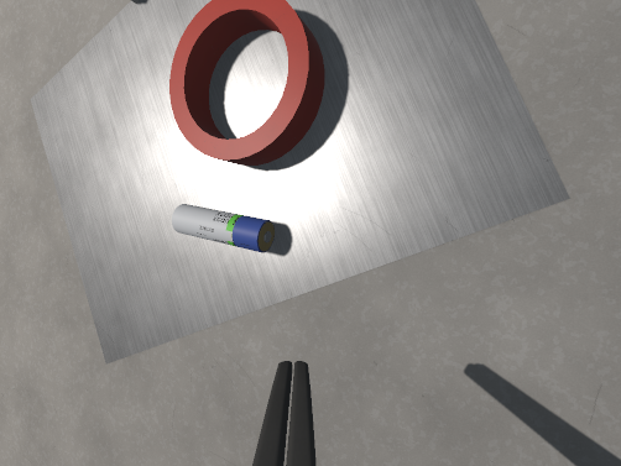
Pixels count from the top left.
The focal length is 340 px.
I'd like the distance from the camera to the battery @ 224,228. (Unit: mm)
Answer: around 217 millimeters
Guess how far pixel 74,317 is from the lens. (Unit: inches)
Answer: around 12.3 inches
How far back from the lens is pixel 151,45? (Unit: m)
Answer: around 0.265 meters
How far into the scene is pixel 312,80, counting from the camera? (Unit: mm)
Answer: around 195 millimeters
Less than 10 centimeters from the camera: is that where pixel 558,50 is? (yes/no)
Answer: no
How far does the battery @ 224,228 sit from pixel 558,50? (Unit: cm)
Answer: around 19.7 centimeters
